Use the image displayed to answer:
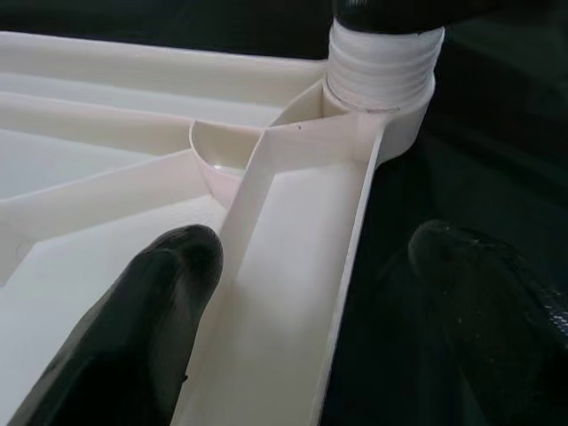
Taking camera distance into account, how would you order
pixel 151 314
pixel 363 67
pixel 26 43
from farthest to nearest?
pixel 26 43 → pixel 363 67 → pixel 151 314

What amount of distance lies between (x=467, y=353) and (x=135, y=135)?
0.568ft

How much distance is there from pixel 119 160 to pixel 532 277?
183 mm

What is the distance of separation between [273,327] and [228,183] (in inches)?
2.56

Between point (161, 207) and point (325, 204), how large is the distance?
0.254 ft

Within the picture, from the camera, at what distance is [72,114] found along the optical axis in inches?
7.42

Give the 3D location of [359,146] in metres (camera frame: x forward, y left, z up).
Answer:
(0.167, -0.035, 0.030)

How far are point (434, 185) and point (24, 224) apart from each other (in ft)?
0.615

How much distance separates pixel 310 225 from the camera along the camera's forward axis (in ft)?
0.514

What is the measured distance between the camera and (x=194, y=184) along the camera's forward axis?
16.9 centimetres

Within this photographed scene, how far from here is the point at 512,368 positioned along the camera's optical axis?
0.064 m

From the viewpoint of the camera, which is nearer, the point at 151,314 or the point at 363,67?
the point at 151,314

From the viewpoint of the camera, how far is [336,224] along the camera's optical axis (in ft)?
0.509

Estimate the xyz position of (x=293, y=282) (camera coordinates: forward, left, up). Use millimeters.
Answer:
(142, -3, -28)

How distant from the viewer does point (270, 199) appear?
0.546 feet

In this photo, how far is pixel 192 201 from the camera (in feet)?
0.566

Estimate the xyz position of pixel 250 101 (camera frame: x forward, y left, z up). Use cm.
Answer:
(19.4, 1.8, 6.0)

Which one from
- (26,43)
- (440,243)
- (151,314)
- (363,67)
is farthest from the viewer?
(26,43)

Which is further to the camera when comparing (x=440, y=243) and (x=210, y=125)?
(x=210, y=125)

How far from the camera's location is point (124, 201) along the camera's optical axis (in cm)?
16.6

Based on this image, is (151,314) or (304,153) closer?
(151,314)

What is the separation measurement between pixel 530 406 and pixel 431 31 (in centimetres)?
12.7

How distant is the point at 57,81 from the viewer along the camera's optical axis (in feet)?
0.703
